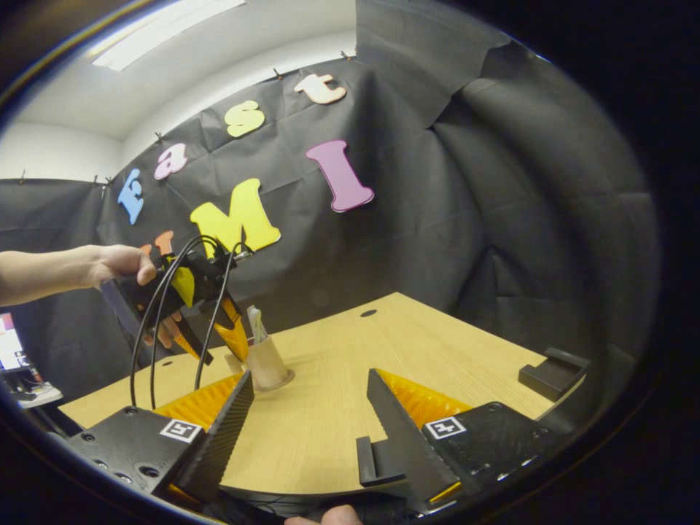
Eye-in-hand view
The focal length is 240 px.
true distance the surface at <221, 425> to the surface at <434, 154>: 966 millimeters
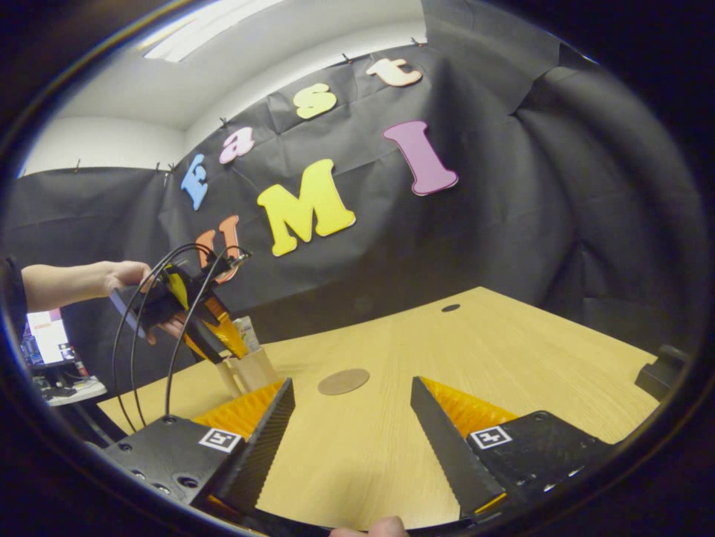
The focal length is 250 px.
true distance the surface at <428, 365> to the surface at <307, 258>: 598 millimeters
